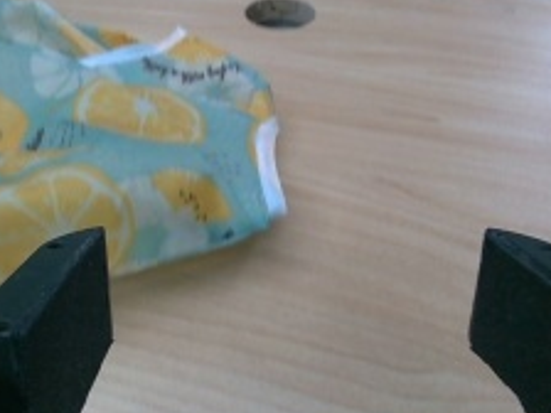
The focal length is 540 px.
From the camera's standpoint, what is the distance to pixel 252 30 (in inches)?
14.09

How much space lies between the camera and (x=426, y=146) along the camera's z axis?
0.276m

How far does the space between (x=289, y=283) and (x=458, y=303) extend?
0.065 m

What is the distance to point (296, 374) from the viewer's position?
0.597 feet

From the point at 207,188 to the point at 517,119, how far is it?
190 mm

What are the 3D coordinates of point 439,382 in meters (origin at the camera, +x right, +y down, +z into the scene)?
(0.055, 0.060, 0.183)

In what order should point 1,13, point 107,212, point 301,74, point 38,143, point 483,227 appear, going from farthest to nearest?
point 301,74, point 1,13, point 483,227, point 38,143, point 107,212

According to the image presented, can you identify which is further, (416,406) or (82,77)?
(82,77)

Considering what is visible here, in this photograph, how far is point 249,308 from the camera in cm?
20.0

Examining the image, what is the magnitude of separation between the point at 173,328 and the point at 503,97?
228mm

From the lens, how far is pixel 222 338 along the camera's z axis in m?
0.191

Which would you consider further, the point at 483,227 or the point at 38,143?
the point at 483,227

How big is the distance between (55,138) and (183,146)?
0.048m

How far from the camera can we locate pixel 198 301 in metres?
0.202

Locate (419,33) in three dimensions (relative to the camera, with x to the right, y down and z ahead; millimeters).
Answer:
(94, -114, 363)

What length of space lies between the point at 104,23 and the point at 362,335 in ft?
0.919

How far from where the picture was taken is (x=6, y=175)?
6.81 inches

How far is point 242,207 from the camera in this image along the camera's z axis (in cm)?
20.1

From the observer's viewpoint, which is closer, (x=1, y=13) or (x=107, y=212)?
(x=107, y=212)

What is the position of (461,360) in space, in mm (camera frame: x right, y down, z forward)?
(65, 54, 190)

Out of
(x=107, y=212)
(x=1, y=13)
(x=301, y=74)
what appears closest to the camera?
(x=107, y=212)

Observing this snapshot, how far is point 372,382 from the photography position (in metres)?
0.182
